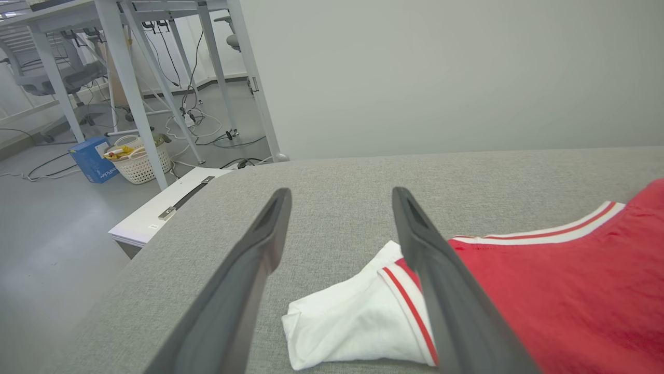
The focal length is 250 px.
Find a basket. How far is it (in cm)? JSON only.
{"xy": [137, 161], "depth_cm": 114.5}
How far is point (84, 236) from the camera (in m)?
0.967
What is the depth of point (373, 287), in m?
0.189
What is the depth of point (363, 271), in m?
0.221
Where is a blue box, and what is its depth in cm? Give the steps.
Pixel: (90, 159)
Edge pixels: (86, 140), (106, 180)
Size in pixels = sqrt((106 - 86)^2 + (180 - 140)^2) = 45 px
Real size ≈ 22.0 cm
Distance = focal length * real size / size in pixels = 250 * 22.0 / 45 = 122.2 cm
